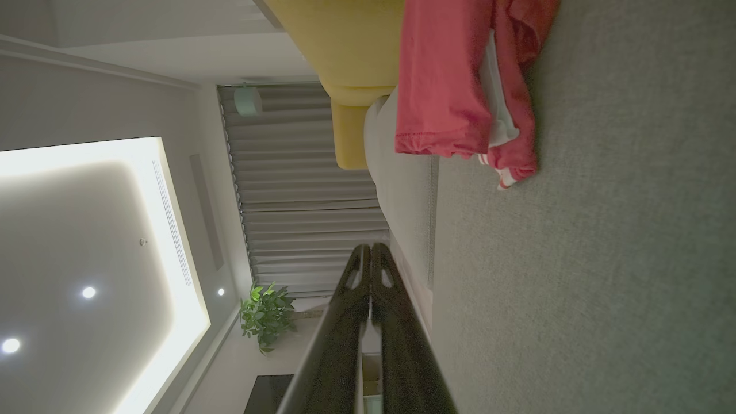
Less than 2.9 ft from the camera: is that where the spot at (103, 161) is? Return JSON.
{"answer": false}
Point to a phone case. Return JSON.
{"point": null}
